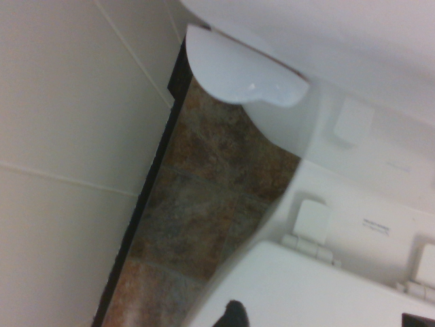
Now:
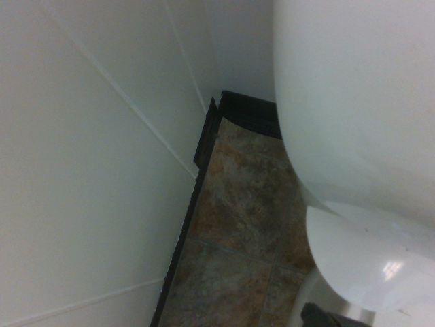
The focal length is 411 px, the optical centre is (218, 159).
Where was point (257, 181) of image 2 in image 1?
[230, 118]
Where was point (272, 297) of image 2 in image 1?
[237, 222]
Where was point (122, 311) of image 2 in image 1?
[92, 206]
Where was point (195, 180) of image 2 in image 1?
[170, 109]
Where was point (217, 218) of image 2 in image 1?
[191, 150]
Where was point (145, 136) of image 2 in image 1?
[112, 41]
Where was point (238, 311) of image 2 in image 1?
[205, 233]
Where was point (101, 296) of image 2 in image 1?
[70, 179]
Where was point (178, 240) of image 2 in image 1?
[152, 163]
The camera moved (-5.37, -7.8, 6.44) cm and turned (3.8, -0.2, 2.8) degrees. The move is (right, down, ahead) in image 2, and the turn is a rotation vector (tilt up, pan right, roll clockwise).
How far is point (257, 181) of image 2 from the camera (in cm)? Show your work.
Match in image 1: (230, 118)
Lens distortion: small
Without the rotation = (230, 118) rotated by (-3.8, 0.2, -2.8) degrees = (230, 145)
Parallax in y = 145 - 181 = -36 px
Pixels from centre = 145 - 159 = -14 px
Depth = (focal length * move down - pixels from centre * move ahead) / parallax = (411 * (-7.8) - (-14) * 6.44) / (-36) = (-3205.8 - (-90.16)) / (-36) = -3115.64 / (-36) = 86.5 cm
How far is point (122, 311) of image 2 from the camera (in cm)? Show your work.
Match in image 1: (92, 206)
Lens distortion: small
Without the rotation = (92, 206) rotated by (-3.8, 0.2, -2.8) degrees = (95, 240)
Parallax in y = 240 - 311 = -71 px
Pixels from centre = 240 - 159 = 81 px
Depth = (focal length * move down - pixels from centre * move ahead) / parallax = (411 * (-7.8) - 81 * 6.44) / (-71) = (-3205.8 - 521.64) / (-71) = -3727.44 / (-71) = 52.5 cm
